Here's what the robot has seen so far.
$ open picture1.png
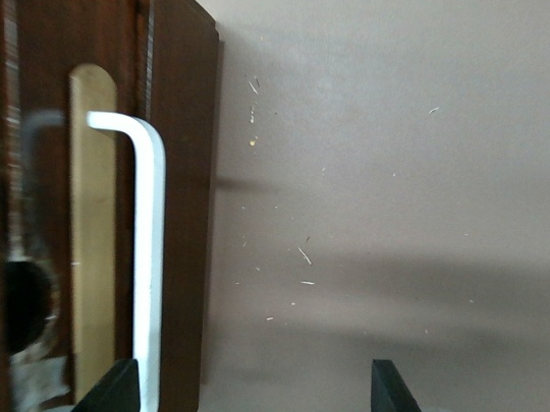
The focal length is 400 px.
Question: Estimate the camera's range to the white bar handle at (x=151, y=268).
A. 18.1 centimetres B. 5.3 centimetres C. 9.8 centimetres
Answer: A

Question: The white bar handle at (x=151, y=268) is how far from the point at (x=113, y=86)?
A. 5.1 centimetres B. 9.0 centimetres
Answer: B

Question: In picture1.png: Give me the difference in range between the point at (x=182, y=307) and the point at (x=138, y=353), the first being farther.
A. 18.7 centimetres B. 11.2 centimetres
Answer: B

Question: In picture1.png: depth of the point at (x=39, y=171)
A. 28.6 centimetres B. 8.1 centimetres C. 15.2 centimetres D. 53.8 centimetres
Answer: C

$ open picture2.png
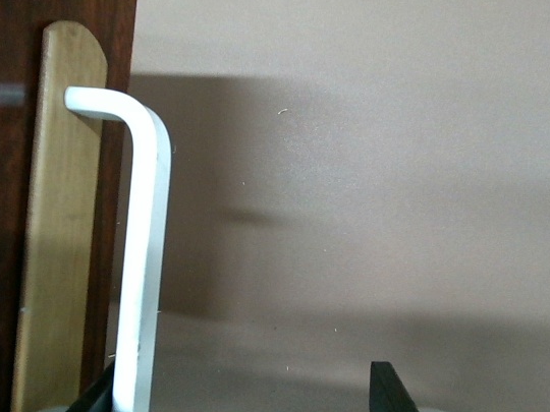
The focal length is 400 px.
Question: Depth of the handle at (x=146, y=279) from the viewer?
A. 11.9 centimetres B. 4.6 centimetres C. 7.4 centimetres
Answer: A

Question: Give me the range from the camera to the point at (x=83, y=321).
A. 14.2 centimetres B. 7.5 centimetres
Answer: A

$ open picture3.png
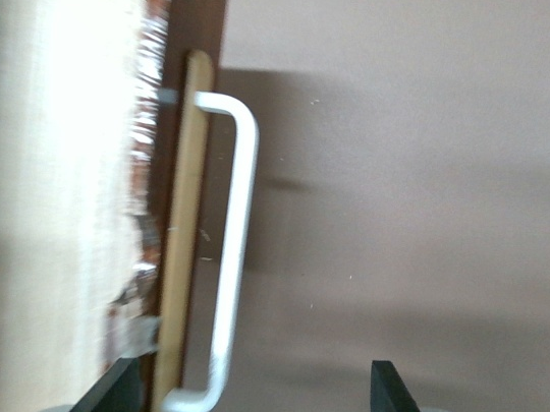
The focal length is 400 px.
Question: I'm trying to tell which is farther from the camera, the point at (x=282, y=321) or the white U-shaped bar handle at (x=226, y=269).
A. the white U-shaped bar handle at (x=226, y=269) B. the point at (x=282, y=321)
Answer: B

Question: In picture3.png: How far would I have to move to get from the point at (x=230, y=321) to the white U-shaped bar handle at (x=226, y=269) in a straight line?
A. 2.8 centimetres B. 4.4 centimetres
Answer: A

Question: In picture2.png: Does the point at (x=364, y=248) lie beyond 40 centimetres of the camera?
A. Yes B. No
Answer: B

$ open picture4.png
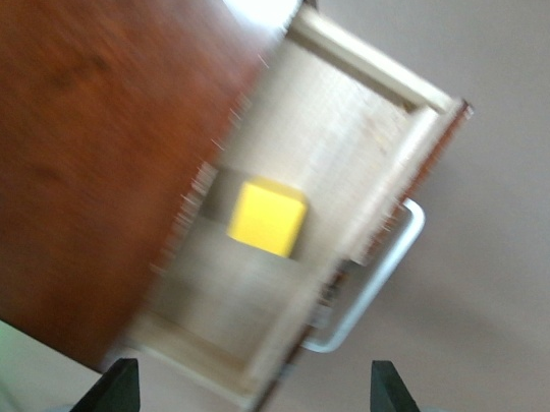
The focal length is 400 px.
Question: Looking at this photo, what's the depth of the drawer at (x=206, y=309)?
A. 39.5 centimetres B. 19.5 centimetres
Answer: A

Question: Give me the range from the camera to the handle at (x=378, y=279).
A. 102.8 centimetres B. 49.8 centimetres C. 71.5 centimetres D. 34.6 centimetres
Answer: D

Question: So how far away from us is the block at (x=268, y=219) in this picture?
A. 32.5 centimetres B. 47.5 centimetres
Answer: A

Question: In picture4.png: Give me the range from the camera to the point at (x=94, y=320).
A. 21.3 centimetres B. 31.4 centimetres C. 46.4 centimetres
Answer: B

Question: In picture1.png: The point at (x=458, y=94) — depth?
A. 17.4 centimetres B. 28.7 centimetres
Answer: B

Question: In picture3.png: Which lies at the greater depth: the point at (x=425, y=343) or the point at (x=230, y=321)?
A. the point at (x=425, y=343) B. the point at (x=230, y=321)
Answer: A

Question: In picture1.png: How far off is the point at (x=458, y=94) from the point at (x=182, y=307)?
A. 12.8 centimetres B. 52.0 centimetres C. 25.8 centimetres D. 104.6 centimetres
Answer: C

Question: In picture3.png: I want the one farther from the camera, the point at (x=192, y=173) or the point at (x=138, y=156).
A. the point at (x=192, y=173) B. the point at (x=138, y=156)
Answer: A

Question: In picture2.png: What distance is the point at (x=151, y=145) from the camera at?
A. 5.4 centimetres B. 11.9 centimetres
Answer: B

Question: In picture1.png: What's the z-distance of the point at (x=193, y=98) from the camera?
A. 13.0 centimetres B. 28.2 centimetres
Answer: B

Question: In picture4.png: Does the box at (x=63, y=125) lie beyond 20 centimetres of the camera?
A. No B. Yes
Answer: B

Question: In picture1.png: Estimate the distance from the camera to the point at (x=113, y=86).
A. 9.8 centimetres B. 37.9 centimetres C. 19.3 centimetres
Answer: C

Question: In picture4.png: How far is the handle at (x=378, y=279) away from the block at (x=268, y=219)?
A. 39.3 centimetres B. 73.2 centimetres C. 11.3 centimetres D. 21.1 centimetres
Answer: C

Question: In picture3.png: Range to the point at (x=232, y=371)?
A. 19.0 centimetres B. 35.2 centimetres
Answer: B

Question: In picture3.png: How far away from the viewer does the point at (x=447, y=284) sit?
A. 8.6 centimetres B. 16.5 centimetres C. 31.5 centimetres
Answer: C

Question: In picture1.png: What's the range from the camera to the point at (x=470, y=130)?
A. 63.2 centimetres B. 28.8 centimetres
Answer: B

